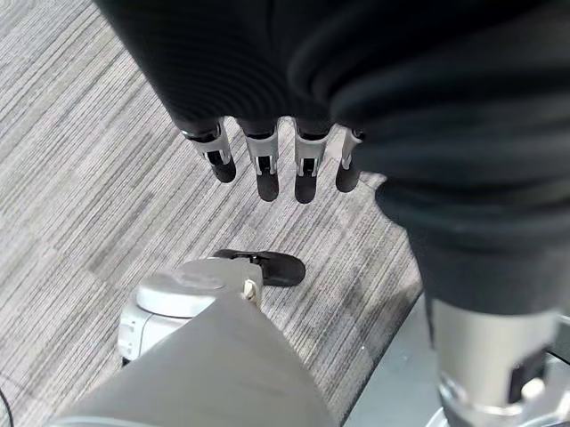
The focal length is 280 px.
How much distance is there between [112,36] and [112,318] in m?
0.498

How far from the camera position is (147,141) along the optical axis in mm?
490

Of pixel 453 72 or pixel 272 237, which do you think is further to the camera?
pixel 272 237

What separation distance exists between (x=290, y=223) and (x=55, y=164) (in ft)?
1.363

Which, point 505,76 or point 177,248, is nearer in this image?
point 505,76

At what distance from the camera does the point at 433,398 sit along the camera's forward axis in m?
0.390

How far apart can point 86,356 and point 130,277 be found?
0.480 ft

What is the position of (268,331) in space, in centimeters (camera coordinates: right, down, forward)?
(-1.4, 6.6, 17.9)

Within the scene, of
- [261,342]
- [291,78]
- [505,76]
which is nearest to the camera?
[505,76]

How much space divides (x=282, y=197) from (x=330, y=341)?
0.300 metres

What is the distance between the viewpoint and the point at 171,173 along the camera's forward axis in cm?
49.5

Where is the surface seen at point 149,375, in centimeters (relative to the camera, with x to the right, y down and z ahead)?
(-5.1, 5.3, 10.0)

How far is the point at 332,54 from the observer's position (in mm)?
53

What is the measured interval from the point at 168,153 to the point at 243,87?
0.479 metres

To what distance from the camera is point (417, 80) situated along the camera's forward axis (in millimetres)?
47

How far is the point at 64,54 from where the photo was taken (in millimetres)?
476

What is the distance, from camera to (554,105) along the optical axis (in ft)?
0.133

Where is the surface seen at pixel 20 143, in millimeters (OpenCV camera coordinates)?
(-454, -144, 459)

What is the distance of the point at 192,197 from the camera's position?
0.500m

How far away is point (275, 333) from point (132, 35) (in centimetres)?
16.8

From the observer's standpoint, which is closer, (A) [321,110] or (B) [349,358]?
(A) [321,110]

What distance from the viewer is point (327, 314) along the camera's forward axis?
0.545m

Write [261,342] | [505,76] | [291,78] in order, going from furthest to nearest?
[261,342], [291,78], [505,76]
